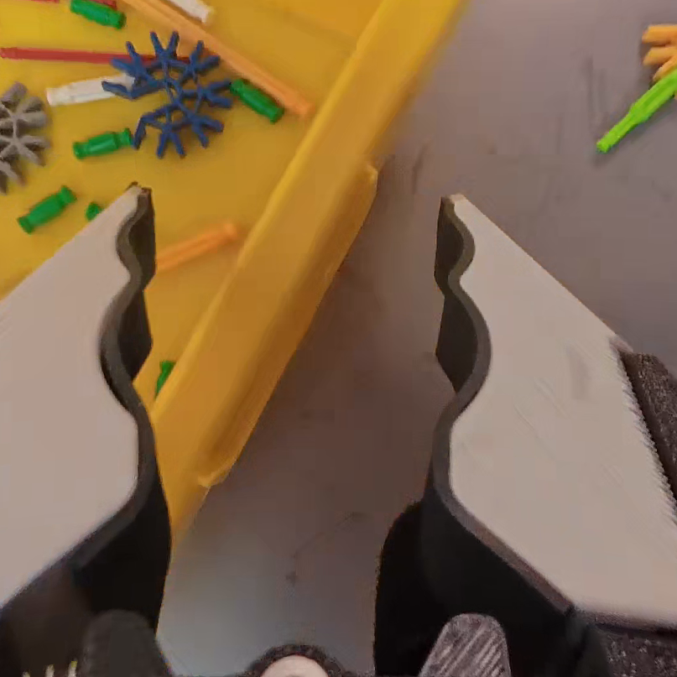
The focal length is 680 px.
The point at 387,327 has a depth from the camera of 19.5 cm.
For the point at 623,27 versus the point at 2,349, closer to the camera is the point at 2,349.
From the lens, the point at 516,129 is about 20.1 cm away.
